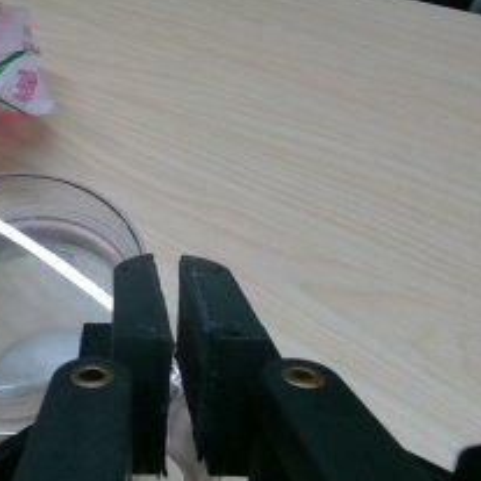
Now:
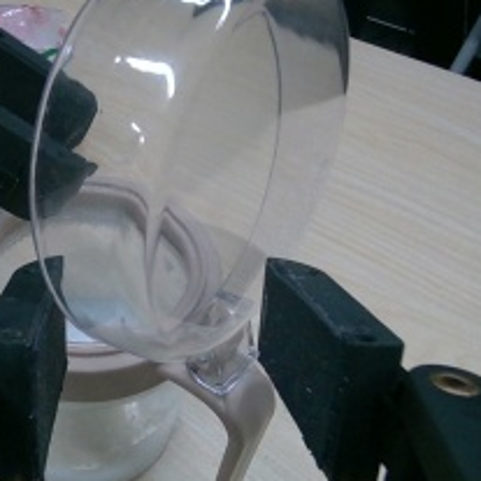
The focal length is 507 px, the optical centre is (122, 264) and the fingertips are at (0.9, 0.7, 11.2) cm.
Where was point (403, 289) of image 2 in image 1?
[399, 266]
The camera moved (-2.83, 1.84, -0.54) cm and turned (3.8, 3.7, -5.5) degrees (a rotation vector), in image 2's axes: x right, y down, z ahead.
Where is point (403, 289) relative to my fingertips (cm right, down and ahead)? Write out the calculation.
Match in image 1: (399, 266)
Lens distortion: small
With the camera's turn undone = (399, 266) rotated by (-3.8, -3.7, 5.5) degrees = (356, 323)
Parallax in x = 356 - 403 = -47 px
Pixels from centre = 356 - 122 = 234 px
Depth = (focal length × move right - pixels from centre × move ahead) / parallax = (507 × (-2.83) - 234 × (-0.54)) / (-47) = (-1434.81 - (-126.36)) / (-47) = -1308.45 / (-47) = 27.8 cm
Right of the camera ≈ 15.6 cm
Down from the camera ≈ 1.4 cm
From the fingertips = (right, down, depth) - fingertips = (15.6, 1.4, 27.8) - (0.9, 0.7, 11.2) = (14.7, 0.7, 16.6) cm
Is that point where the fingertips would close? no
